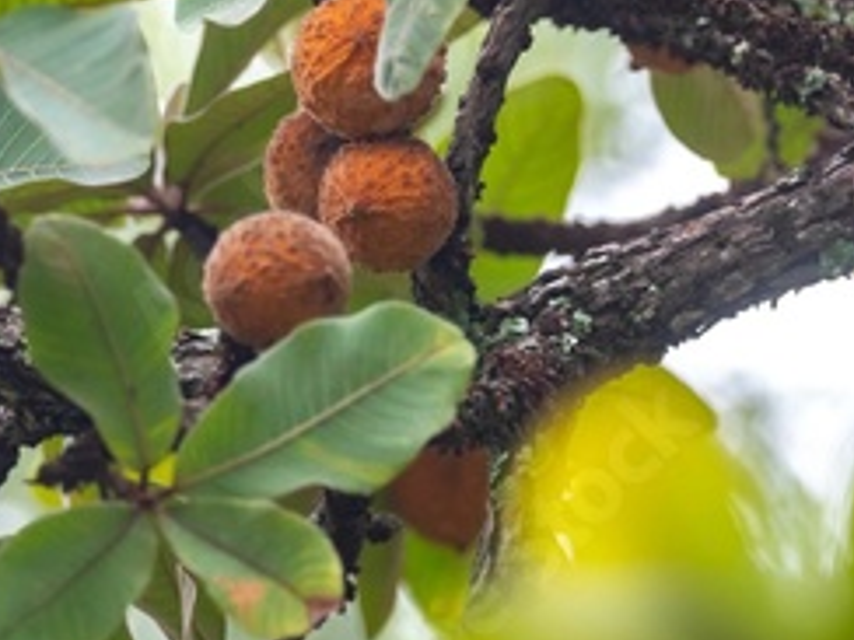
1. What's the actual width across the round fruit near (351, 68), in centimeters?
4.6 centimeters wide.
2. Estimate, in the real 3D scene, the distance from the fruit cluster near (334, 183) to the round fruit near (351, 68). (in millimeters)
Just about 38 millimeters.
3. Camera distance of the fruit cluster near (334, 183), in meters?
Close to 1.073 meters.
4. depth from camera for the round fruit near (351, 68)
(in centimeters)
108.0 centimeters from the camera.
